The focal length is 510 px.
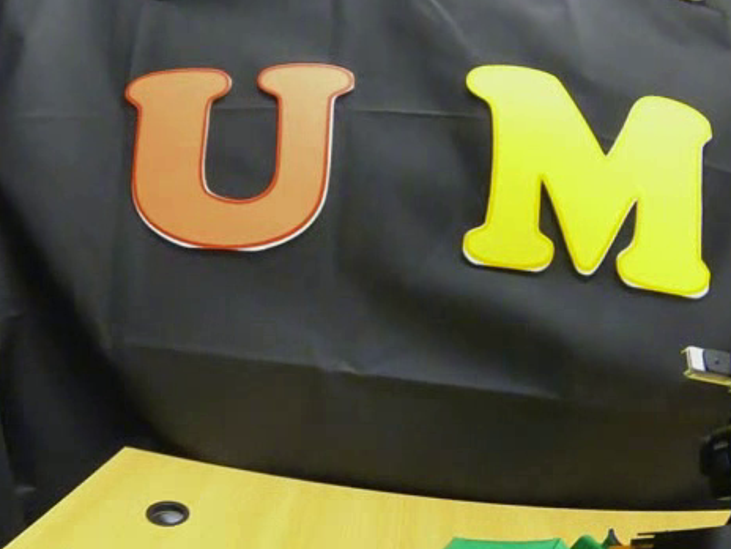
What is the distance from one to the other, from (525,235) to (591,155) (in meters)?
0.156

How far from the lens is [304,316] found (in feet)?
2.035

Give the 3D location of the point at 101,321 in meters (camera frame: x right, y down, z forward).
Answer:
(-0.366, 0.063, 0.632)

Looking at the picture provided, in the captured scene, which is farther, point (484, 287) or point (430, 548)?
point (484, 287)

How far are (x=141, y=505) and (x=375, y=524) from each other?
295mm

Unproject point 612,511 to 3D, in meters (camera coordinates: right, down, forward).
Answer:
(0.375, 0.345, 0.584)

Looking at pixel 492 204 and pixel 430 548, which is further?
pixel 492 204

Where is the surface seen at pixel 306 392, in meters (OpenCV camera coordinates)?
(-0.074, 0.170, 0.625)

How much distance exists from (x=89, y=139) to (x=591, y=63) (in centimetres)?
69.4

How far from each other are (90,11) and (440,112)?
544mm

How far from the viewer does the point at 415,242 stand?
1.995 feet

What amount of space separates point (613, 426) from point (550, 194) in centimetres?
34.2

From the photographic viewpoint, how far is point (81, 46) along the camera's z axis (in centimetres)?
60.3

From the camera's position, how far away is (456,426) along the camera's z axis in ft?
2.001

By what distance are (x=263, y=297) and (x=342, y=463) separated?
0.893 ft

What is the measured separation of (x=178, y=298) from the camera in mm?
633

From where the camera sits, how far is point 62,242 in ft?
1.987

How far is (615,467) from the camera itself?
597mm

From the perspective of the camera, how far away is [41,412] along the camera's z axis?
639 mm

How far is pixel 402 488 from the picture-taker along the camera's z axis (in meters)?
0.625

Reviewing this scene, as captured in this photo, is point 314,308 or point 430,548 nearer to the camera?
point 430,548
